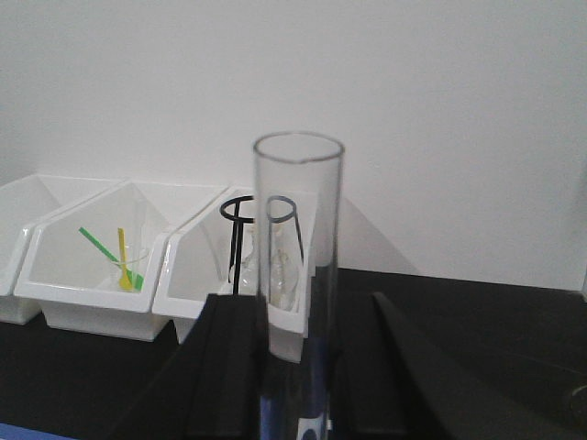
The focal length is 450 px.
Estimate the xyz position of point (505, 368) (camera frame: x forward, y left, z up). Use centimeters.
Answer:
(44.4, -20.7, -15.8)

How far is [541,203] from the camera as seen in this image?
0.557 meters

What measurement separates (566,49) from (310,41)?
28.4 centimetres

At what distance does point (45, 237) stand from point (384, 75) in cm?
42.9

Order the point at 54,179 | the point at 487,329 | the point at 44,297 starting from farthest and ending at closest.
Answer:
the point at 54,179 > the point at 487,329 > the point at 44,297

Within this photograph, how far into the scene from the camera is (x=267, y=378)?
10.1 centimetres

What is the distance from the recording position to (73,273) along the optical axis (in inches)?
21.36

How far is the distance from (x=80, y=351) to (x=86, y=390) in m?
0.066

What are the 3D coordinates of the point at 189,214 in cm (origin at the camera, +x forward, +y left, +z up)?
(53.8, 12.1, -1.0)

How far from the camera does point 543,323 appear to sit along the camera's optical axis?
1.689ft

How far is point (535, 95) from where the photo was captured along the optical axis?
1.707ft

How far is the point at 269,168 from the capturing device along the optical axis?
9.6cm

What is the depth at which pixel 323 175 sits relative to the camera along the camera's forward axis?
3.83 inches

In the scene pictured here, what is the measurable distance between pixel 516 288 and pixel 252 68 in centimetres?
44.0

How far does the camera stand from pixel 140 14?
58.9 cm

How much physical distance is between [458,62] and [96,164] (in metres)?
0.513

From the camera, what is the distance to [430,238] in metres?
0.602

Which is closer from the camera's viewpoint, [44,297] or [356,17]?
[44,297]

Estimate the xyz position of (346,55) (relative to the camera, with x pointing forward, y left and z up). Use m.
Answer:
(0.550, -0.066, 0.182)

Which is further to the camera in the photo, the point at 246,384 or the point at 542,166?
the point at 542,166

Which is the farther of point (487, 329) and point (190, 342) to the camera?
point (487, 329)

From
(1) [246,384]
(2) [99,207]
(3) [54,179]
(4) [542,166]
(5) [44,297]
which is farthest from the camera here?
(3) [54,179]

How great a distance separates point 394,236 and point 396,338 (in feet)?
1.763
